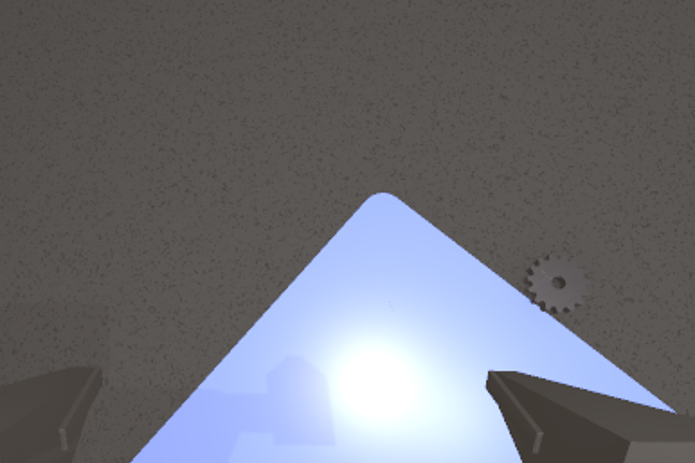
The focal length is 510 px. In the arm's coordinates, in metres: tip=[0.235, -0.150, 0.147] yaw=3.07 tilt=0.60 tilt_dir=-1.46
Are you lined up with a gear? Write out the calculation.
Gear: at (562, 274)
Where the gripper would land, going straight down: (312, 384)
Gap right in the image ≈ 0.159 m
Gap up in the image ≈ 0.071 m
Image right, in the arm's axes = (cos(yaw), sin(yaw)) = (cos(3.07), sin(3.07)) = (-0.997, 0.072)
Image up, in the arm's axes = (-sin(yaw), cos(yaw)) = (-0.072, -0.997)
Move = gap right × image right + gap up × image up = 0.159 × (-0.997, 0.072) + 0.071 × (-0.072, -0.997) = (-0.164, -0.059) m
New position = tip + move = (0.235, -0.150) + (-0.164, -0.059) = (0.071, -0.209) m
Length of the move = √((-0.164)² + (-0.059)²) = 0.174 m
Lined up (within 0.02 m)? 0.174 ≥ 0.02, so no
